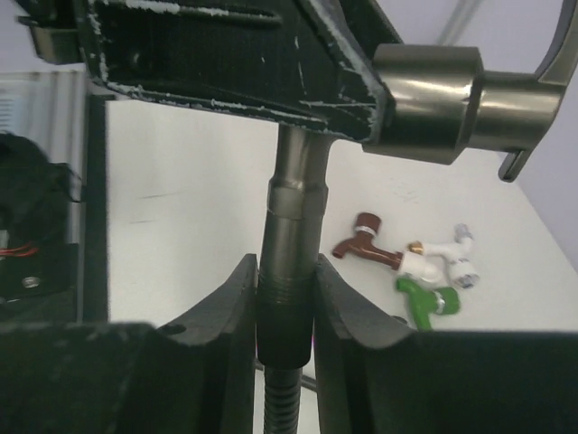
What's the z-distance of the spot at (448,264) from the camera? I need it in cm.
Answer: That's 51.9 centimetres.
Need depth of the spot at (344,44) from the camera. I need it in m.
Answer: 0.079 metres.
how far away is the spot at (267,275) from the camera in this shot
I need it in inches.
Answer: Roughly 4.5 inches.
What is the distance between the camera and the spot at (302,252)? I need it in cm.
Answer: It's about 11.1 centimetres away.
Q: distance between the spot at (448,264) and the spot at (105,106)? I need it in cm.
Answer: That's roughly 61.7 centimetres.
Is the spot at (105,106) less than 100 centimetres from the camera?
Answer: Yes
